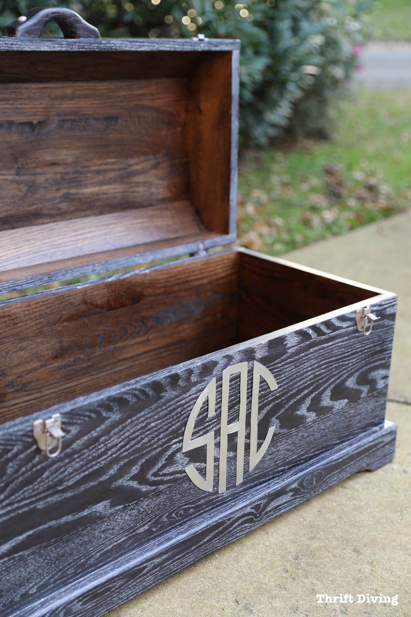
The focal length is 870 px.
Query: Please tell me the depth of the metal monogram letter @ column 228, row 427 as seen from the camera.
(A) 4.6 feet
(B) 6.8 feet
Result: (A)
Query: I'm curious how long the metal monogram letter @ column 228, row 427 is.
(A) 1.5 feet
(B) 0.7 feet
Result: (B)
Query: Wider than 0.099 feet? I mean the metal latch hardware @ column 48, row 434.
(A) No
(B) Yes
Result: (B)
